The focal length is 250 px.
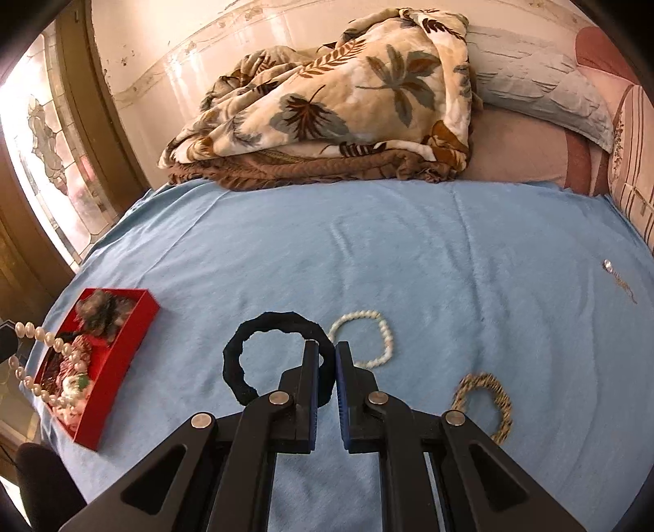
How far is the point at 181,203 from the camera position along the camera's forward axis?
542 mm

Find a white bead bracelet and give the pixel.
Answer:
(384, 332)

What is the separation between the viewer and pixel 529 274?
21.6cm

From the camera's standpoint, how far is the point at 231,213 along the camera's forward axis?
454 mm

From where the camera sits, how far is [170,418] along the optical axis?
187 mm

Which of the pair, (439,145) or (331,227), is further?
(439,145)

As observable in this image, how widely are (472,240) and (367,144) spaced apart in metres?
0.262

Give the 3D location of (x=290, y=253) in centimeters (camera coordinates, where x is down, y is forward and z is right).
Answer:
(-3.9, 32.4, -4.1)

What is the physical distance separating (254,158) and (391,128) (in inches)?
11.55

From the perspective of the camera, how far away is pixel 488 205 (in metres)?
0.320

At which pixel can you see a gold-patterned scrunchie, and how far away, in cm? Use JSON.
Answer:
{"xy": [501, 405], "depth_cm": 14.0}

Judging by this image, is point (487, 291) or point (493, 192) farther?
point (493, 192)

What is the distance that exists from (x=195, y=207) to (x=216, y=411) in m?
0.483

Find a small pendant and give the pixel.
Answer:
[617,280]

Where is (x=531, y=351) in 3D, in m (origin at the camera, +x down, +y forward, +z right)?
(0.061, 0.162, 0.188)

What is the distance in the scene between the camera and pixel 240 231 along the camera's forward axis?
395mm

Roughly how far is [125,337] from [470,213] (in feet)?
1.638

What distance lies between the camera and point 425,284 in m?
0.245

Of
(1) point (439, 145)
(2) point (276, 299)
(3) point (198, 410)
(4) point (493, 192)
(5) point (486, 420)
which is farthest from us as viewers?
(1) point (439, 145)

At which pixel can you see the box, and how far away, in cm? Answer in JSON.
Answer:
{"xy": [123, 360], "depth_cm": 23.1}

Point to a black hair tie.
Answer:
(245,352)

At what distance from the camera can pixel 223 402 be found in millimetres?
196
